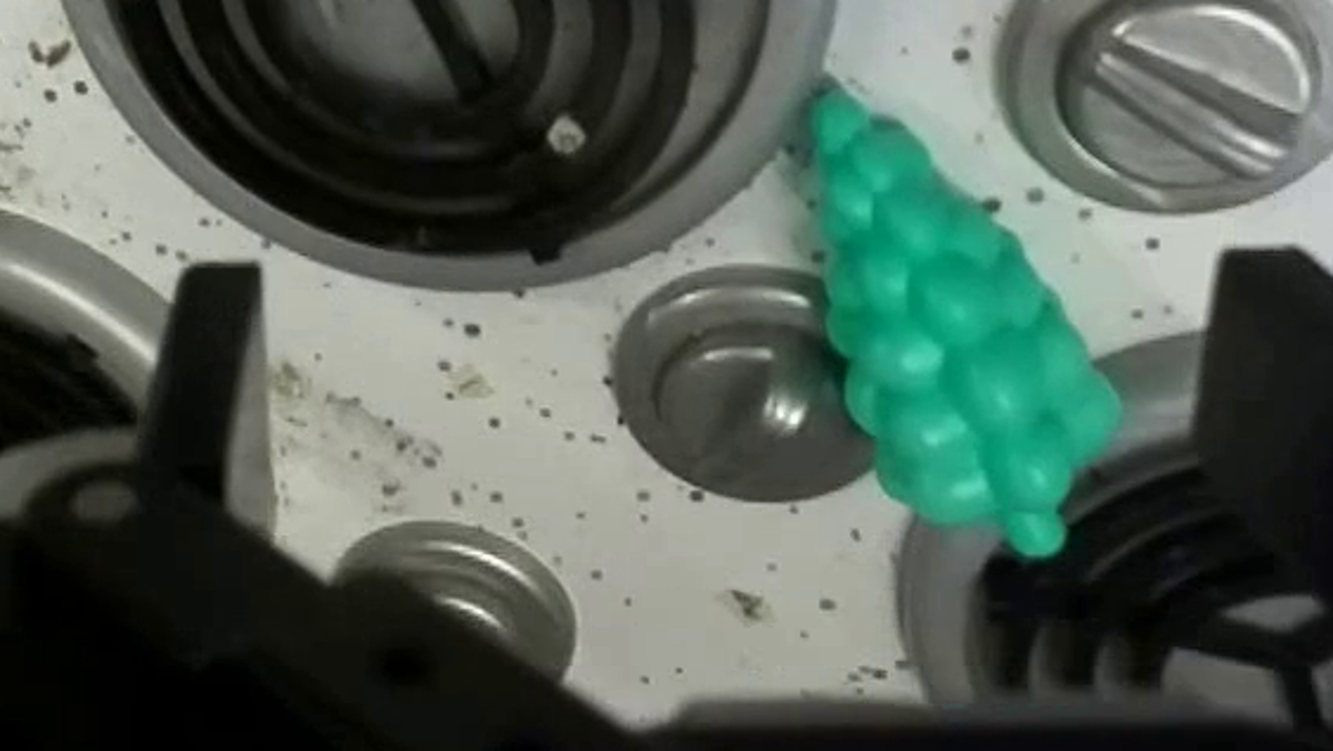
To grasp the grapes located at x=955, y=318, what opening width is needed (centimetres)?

3.5

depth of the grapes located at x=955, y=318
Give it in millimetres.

271

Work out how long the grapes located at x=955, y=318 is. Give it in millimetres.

84

